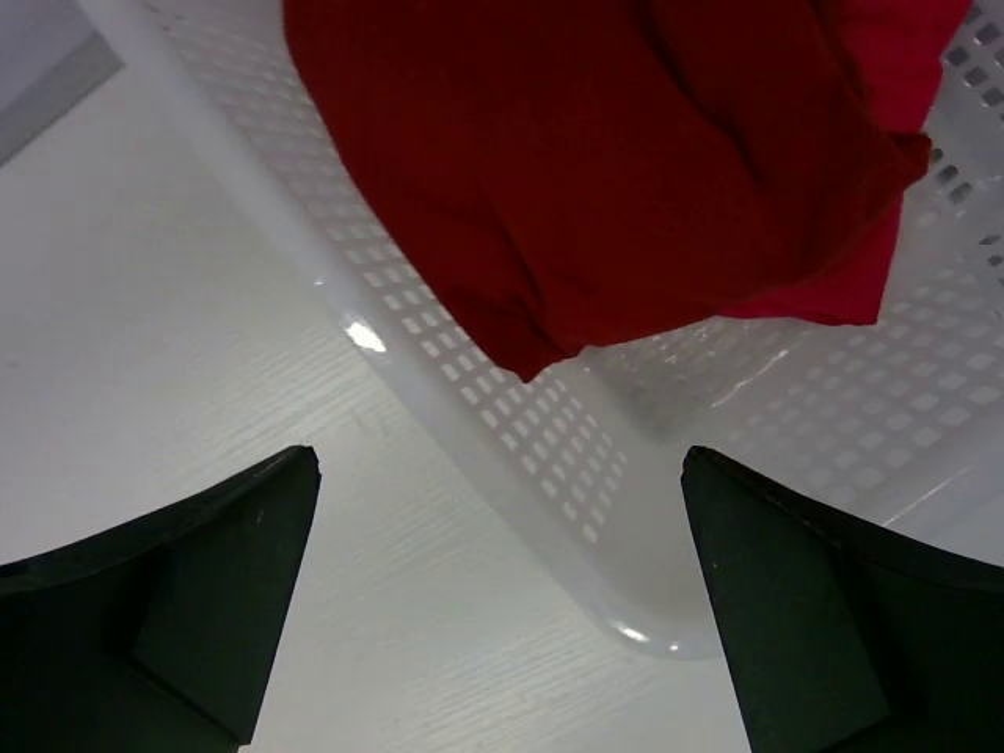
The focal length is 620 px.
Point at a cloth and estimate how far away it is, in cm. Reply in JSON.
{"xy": [598, 171], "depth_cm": 20.2}
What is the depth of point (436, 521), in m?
0.312
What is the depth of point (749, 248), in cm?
20.0
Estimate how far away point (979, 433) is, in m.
0.184
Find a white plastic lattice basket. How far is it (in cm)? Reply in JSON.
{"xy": [876, 419], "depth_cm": 23.4}
